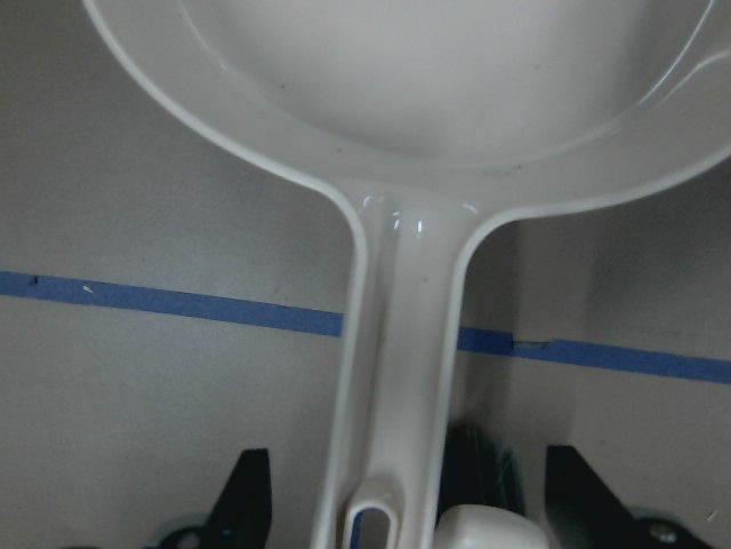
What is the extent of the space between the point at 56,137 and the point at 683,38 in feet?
0.76

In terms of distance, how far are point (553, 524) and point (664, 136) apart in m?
0.12

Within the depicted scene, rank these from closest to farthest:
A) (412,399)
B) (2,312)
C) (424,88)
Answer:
(412,399)
(424,88)
(2,312)

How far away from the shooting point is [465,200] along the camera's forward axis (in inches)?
5.65

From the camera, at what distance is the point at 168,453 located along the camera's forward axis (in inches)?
8.84

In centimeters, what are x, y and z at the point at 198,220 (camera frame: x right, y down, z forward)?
(-6.5, -2.2, 20.4)

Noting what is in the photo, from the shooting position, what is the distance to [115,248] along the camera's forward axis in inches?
8.15

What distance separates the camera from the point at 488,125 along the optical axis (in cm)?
19.4

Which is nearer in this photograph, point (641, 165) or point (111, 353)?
point (641, 165)

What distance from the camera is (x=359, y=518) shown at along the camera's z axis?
0.14m

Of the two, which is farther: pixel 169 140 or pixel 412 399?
pixel 169 140

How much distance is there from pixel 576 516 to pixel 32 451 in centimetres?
21.9

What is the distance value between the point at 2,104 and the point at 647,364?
269mm

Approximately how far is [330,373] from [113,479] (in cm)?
10.6

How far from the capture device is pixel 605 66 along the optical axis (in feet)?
0.62

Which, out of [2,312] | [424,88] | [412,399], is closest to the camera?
[412,399]

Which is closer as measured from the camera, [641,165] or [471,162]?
[641,165]

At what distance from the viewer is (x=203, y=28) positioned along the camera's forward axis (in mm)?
189

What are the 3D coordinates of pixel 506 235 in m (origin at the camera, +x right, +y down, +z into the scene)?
(0.054, -0.016, 0.204)

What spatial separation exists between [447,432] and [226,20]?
18.1 centimetres

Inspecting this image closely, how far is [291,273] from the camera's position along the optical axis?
0.683 ft

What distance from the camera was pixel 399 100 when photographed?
19.2 cm

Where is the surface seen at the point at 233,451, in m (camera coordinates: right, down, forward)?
(-0.056, 0.074, 0.224)
